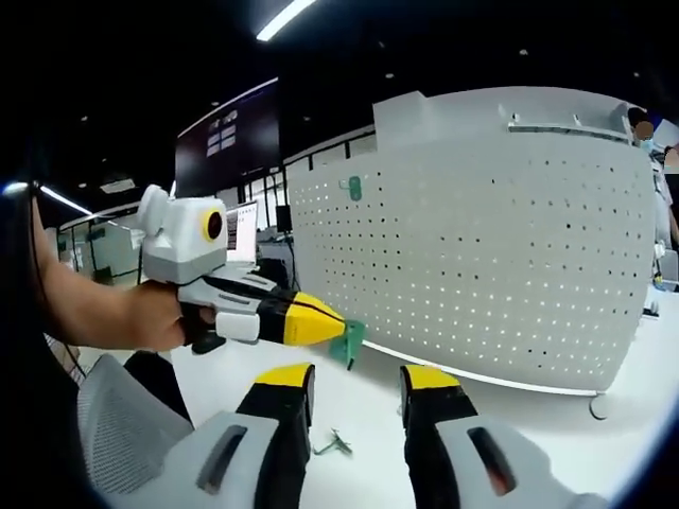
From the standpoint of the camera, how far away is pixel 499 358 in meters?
0.27

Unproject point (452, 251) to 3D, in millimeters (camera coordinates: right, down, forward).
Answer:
(141, -11, 296)

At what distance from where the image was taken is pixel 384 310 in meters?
0.40

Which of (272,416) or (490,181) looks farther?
(490,181)

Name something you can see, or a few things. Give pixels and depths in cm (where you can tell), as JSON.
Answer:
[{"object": "white pegboard", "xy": [499, 233], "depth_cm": 24.5}, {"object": "grey chair", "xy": [111, 424]}, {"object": "large wall screen", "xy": [228, 133], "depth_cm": 61.1}]

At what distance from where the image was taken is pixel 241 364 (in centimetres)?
39.2

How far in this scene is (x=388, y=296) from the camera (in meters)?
0.39

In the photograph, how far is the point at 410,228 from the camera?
333mm

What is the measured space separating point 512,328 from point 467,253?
131 mm

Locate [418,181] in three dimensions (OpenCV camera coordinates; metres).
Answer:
(0.096, -0.114, 0.305)

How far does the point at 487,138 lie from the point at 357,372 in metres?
0.42

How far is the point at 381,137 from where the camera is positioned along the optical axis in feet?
8.98

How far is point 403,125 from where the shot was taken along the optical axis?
2.52 m

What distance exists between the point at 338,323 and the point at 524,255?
24.3 centimetres

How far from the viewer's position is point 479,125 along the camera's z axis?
2028 mm

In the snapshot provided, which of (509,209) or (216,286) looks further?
(509,209)

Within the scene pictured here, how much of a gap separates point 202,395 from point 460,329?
0.46m
